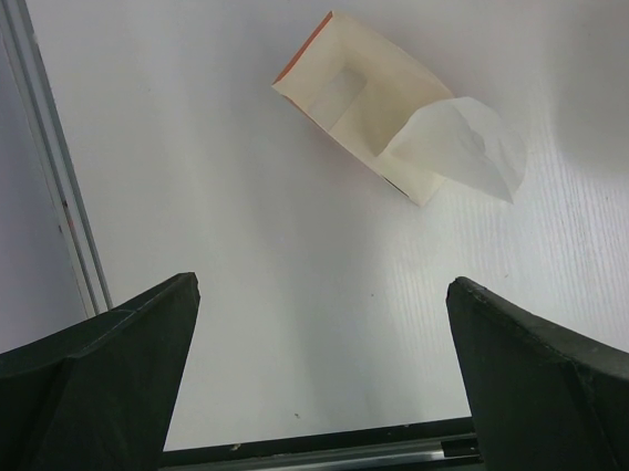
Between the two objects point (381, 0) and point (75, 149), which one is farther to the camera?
point (75, 149)

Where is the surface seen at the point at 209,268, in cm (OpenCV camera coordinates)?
(-9.8, 3.1, 40.5)

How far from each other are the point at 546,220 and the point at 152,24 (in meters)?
0.378

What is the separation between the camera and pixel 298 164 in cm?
37.8

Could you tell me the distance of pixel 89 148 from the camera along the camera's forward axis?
1.325 feet

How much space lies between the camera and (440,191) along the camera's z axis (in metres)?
0.364

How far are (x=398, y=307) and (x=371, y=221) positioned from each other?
8.1 cm

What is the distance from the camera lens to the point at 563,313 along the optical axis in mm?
366

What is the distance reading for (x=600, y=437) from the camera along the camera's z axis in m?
0.066

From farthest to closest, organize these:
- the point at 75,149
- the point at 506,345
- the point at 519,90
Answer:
the point at 75,149 > the point at 519,90 > the point at 506,345

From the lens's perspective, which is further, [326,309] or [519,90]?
[326,309]

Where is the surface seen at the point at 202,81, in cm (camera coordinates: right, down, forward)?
(-9.9, -13.6, 37.8)

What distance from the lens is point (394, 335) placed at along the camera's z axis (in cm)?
39.1

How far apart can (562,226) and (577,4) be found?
0.172 meters

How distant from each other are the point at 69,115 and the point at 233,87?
16.2 cm

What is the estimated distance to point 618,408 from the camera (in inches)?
2.46

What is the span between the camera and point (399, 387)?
39.8 centimetres

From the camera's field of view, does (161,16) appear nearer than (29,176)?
Yes

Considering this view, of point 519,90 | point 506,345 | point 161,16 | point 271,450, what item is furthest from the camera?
point 271,450

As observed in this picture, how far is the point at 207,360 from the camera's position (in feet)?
1.383

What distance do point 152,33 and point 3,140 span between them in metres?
0.192

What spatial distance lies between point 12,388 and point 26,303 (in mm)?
431

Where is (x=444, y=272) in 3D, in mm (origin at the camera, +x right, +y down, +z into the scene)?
(113, 32, 375)
